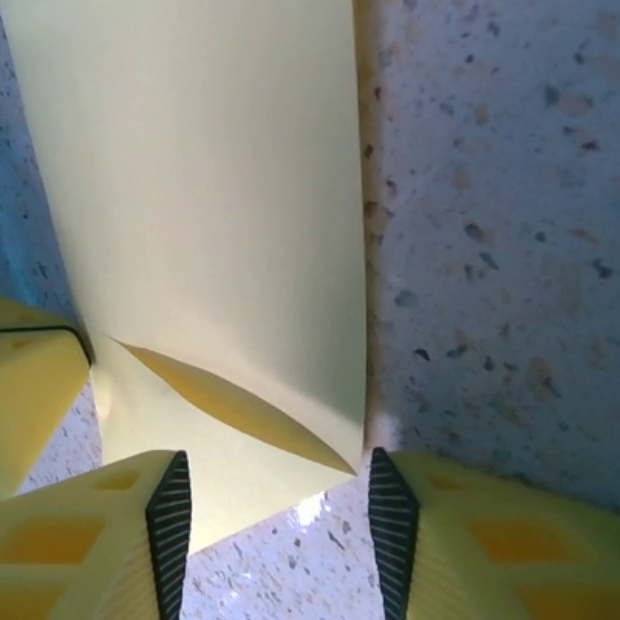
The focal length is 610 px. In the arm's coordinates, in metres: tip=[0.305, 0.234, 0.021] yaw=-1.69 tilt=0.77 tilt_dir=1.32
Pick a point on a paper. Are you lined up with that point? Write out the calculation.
Paper: pixel (178, 10)
Where the gripper would land if lowered vertically: (339, 436)
Error right in the image ≈ -0.034 m
Error up in the image ≈ 0.067 m
Image right, in the arm's axes = (cos(yaw), sin(yaw)) = (cos(-1.69), sin(-1.69)) = (-0.119, -0.993)
Image up, in the arm's axes = (-sin(yaw), cos(yaw)) = (0.993, -0.119)
Move = error right × image right + error up × image up = -0.034 × (-0.119, -0.993) + 0.067 × (0.993, -0.119) = (0.071, 0.026) m
Target = tip + move = (0.305, 0.234) + (0.071, 0.026) = (0.376, 0.260) m
Distance to move = √(0.071² + 0.026²) = 0.076 m
Lined up (within 0.02 m)? 0.076 ≥ 0.02, so no
